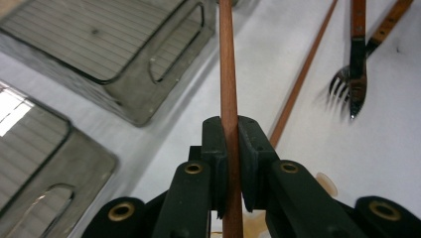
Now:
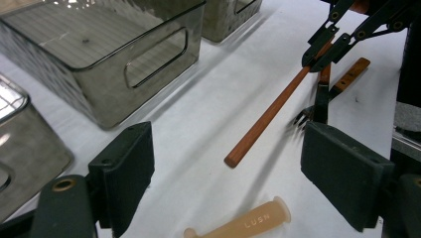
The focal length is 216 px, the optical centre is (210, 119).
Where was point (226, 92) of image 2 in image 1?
[252, 65]
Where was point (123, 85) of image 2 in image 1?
[149, 82]
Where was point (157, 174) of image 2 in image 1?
hidden
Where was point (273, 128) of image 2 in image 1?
[307, 98]
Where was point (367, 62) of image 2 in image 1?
[410, 0]
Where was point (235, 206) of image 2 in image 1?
hidden
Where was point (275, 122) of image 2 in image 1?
[308, 91]
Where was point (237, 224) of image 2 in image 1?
hidden
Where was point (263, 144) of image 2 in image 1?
[298, 117]
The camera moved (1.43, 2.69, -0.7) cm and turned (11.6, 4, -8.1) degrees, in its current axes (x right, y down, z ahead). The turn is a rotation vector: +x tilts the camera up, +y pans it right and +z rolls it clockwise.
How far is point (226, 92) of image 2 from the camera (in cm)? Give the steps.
In image 1: (252, 65)
Lens distortion: small
Without the rotation = (252, 65) rotated by (-11.6, -4, 8.1) degrees = (240, 115)
Parallax in y = 115 − 92 = 23 px
Pixels from centre = 115 − 119 = -4 px
Depth = (focal length × move down − pixels from centre × move ahead) ÷ parallax = (216 × 2.69 − (-4) × (-0.7)) ÷ 23 = (581.04 − 2.8) ÷ 23 = 578.24 ÷ 23 = 25.1 cm
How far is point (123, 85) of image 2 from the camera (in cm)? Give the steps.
In image 1: (149, 82)
Lens distortion: small
Without the rotation = (149, 82) rotated by (-11.6, -4, 8.1) degrees = (136, 116)
Parallax in y = 116 − 85 = 31 px
Pixels from centre = 116 − 119 = -3 px
Depth = (focal length × move down − pixels from centre × move ahead) ÷ parallax = (216 × 2.69 − (-3) × (-0.7)) ÷ 31 = (581.04 − 2.1) ÷ 31 = 578.94 ÷ 31 = 18.7 cm
